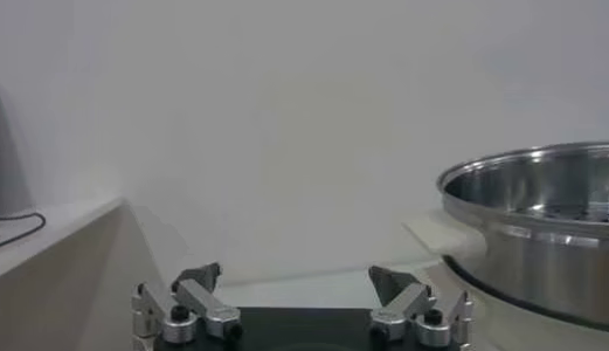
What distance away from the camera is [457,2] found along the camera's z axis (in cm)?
63.7

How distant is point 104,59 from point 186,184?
10.61 inches

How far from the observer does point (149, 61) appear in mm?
672

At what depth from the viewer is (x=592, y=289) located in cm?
26.4

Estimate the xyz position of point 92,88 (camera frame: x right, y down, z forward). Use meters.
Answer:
(-0.389, -0.160, 0.681)

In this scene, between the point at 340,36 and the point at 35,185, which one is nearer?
the point at 340,36

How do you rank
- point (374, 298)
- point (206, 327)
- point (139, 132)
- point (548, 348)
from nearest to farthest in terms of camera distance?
point (206, 327) < point (548, 348) < point (374, 298) < point (139, 132)

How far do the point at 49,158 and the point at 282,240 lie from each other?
472 millimetres

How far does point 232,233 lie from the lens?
717mm

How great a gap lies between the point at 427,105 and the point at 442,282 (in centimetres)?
37.0

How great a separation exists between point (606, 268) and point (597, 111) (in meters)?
0.51

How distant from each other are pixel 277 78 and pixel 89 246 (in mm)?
489

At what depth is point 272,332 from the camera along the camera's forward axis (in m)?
0.15

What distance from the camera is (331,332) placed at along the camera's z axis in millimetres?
153

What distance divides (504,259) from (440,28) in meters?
0.46

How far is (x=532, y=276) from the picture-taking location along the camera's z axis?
0.29 metres

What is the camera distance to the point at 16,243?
0.46 m

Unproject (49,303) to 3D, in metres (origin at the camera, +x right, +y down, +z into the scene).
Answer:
(-0.525, 0.263, 0.753)

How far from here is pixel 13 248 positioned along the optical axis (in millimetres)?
452

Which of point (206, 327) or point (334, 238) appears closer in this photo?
point (206, 327)

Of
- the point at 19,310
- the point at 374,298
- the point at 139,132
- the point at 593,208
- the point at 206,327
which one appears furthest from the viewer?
the point at 19,310

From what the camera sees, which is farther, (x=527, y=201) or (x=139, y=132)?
(x=139, y=132)

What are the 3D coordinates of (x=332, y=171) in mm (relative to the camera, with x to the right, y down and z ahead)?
(49, -7, 693)
